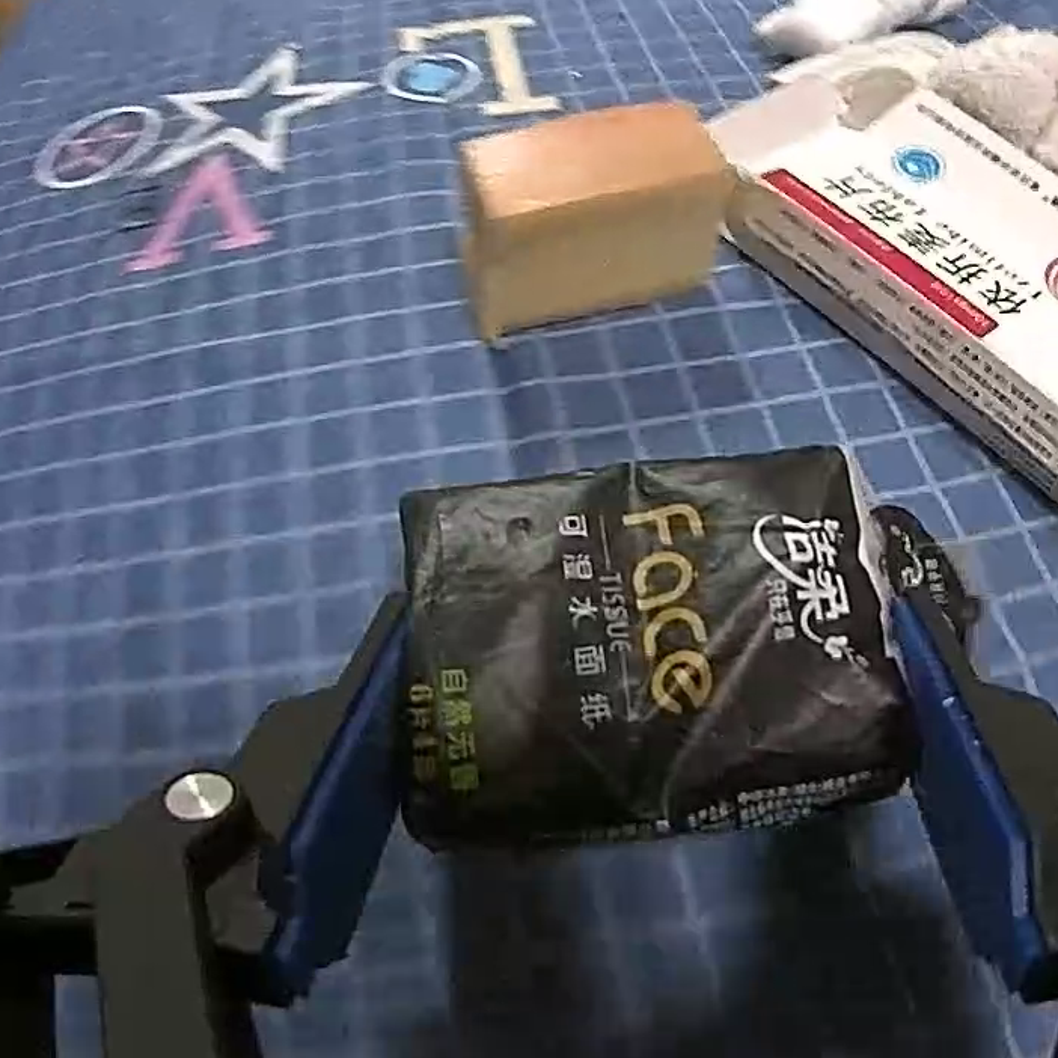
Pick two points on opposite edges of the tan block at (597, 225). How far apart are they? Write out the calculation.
Real size: about 4.0 cm
Edges: (571, 117), (618, 308)
Apparent size = sqrt((618 - 571)^2 + (308 - 117)^2) = 197 px
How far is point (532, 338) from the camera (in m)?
0.187
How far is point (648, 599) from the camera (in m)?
0.107
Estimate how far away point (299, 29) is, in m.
0.278
